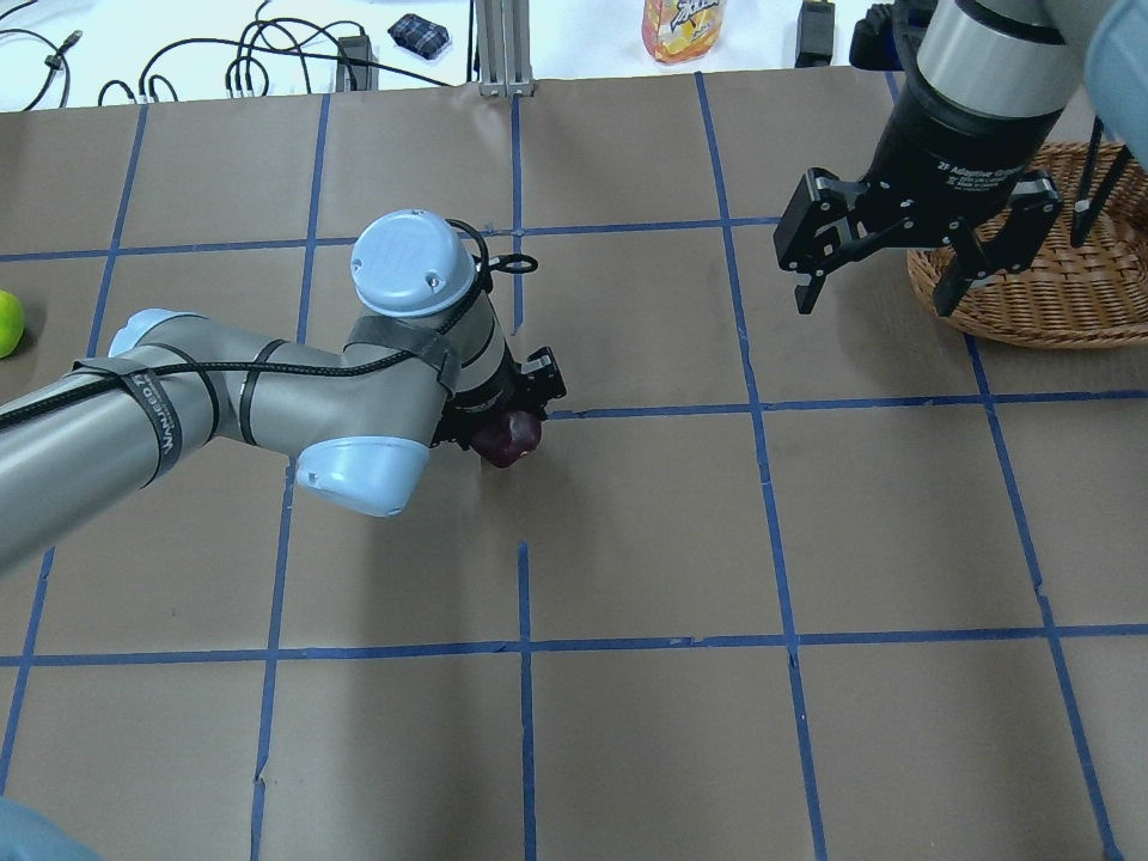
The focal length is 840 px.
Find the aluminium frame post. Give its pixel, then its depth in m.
(502, 26), 0.973 m
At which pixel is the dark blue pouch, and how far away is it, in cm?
(421, 37), 120.6 cm
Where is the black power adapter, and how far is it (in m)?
(358, 66), 1.177 m
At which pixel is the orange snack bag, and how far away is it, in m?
(672, 30), 1.140 m
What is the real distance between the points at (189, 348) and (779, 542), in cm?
57.0
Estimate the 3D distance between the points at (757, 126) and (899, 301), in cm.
28.8
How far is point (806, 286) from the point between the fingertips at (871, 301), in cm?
5.5
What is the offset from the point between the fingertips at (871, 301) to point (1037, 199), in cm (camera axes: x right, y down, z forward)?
5.4, -4.4, -9.1
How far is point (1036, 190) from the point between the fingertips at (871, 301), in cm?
11.5
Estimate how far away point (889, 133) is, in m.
0.447
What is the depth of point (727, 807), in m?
0.719
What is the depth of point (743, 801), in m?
0.721
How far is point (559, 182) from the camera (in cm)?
100.7
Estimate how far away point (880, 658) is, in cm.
76.5
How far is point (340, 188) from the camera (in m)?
1.029
